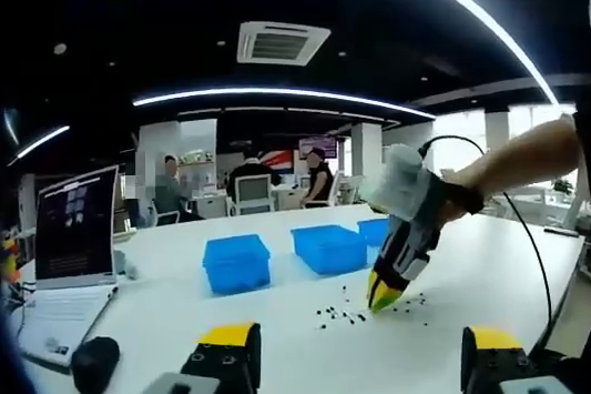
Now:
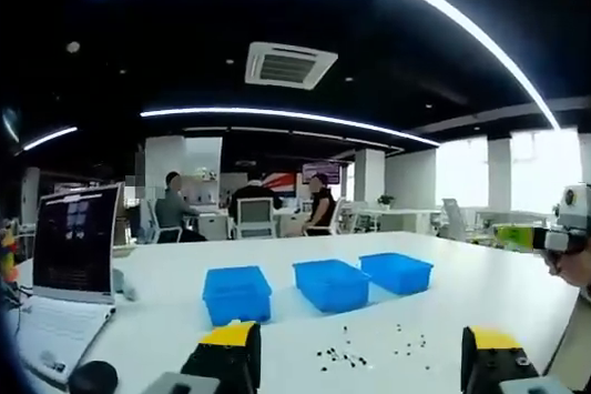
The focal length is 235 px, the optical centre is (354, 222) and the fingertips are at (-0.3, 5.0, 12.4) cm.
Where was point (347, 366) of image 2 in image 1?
[346, 324]
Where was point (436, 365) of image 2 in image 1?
[434, 322]
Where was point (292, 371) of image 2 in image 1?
[291, 331]
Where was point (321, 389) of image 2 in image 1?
[320, 348]
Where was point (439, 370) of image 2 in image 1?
[438, 326]
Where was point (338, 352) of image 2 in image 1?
[337, 310]
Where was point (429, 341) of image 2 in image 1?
[428, 299]
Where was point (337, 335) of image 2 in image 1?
[336, 295]
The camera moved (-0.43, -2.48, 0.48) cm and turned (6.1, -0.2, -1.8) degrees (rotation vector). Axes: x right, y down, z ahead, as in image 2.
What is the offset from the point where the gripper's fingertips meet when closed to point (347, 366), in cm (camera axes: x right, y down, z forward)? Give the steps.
Match in image 1: (346, 324)
Lens distortion: too large to triangulate
Estimated depth ≈ 25.3 cm
Right of the camera ≈ -0.9 cm
Down from the camera ≈ 17.9 cm
Offset = (right, down, depth) − fingertips = (-0.9, 17.9, 25.3) − (-0.3, 5.0, 12.4) = (-0.6, 12.9, 12.9) cm
Between the fingers? no
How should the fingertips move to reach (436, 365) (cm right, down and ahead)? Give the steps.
Match in image 1: (434, 322)
Lens distortion: too large to triangulate
Estimated depth ≈ 24.7 cm
Right of the camera ≈ 10.4 cm
Down from the camera ≈ 18.3 cm
Offset = (right, down, depth) − fingertips = (10.4, 18.3, 24.7) − (-0.3, 5.0, 12.4) = (10.7, 13.3, 12.3) cm
Between the fingers? no
